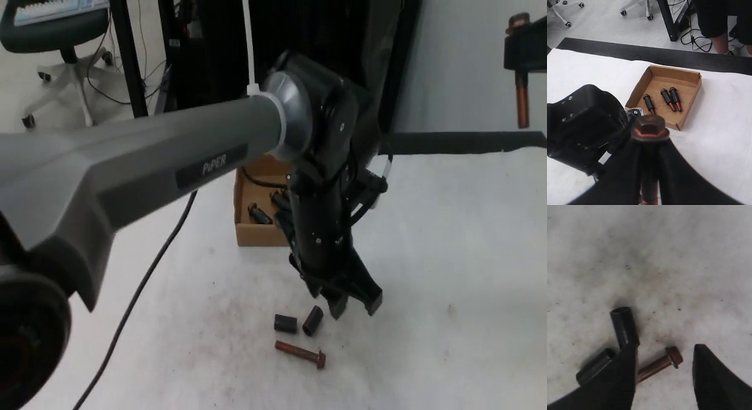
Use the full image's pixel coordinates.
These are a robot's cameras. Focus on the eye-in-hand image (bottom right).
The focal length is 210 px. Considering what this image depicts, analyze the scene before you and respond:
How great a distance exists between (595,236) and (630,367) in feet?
0.40

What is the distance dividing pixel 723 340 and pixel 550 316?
0.15 meters

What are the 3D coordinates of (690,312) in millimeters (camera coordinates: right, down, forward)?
(37, 4, 189)

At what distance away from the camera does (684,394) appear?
0.677ft

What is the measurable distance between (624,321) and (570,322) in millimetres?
50

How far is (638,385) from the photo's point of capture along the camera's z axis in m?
0.20

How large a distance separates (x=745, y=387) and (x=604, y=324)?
13.8 cm

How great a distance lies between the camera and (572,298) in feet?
0.61

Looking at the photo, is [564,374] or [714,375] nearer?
[714,375]

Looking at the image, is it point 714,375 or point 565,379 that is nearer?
point 714,375

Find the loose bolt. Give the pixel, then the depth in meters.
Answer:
[659, 364], 0.190 meters

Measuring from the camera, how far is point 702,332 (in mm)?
193

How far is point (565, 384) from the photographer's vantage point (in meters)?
0.20

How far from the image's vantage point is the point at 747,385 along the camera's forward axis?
3.00 inches

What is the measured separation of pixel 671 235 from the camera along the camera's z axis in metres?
0.17

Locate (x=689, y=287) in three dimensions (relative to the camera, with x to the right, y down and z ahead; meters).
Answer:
(0.035, -0.018, 0.184)

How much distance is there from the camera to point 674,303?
0.19 meters
